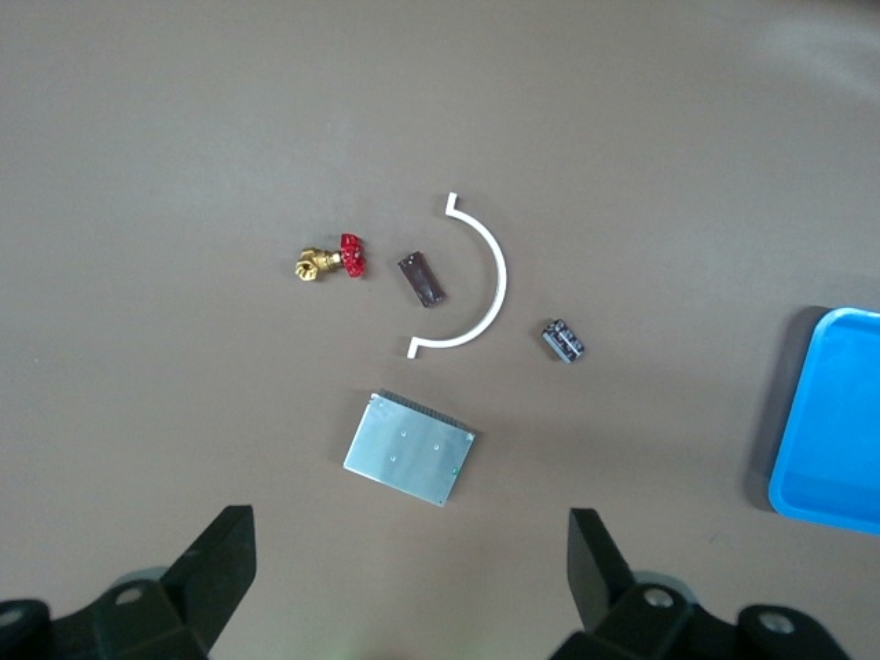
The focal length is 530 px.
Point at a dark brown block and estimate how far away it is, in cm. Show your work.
Location: (422, 278)
Edges: (407, 255), (437, 303)
Size in pixels = sqrt((437 - 407)^2 + (303 - 255)^2) = 57 px
Physical size ≈ 6.5 cm
Distance from the camera = focal length * physical size / size in pixels = 530 * 6.5 / 57 = 60.4 cm
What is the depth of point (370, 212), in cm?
63.2
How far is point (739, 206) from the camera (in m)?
0.630
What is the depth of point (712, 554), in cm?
68.3
